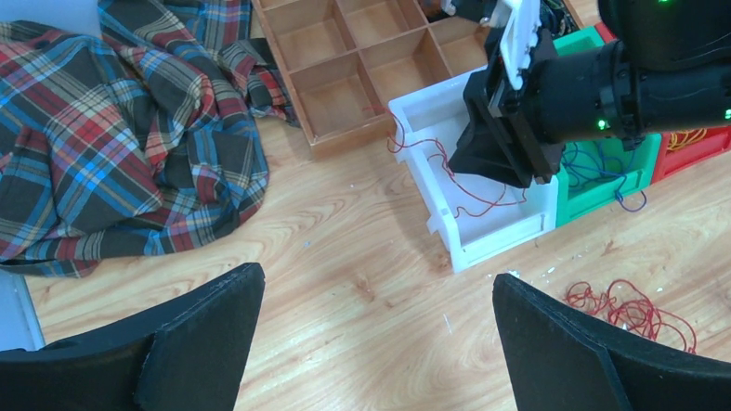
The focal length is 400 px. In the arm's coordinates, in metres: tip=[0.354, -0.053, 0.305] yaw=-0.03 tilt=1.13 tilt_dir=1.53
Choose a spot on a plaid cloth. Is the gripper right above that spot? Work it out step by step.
Plaid cloth: pixel (124, 164)
Going straight down, the gripper lands at: (374, 313)
Offset right in the image ≈ -0.253 m
Offset up in the image ≈ 0.135 m
Image right, in the arm's axes = (cos(yaw), sin(yaw)) = (cos(-0.03), sin(-0.03)) = (1.000, -0.030)
Image up, in the arm's axes = (-sin(yaw), cos(yaw)) = (0.030, 1.000)
Move = offset right × image right + offset up × image up = -0.253 × (1.000, -0.030) + 0.135 × (0.030, 1.000) = (-0.249, 0.143) m
Target = tip + move = (0.354, -0.053) + (-0.249, 0.143) = (0.105, 0.090) m
Distance to move = √((-0.249)² + 0.143²) = 0.287 m
Lined up (within 0.02 m)? 0.287 ≥ 0.02, so no
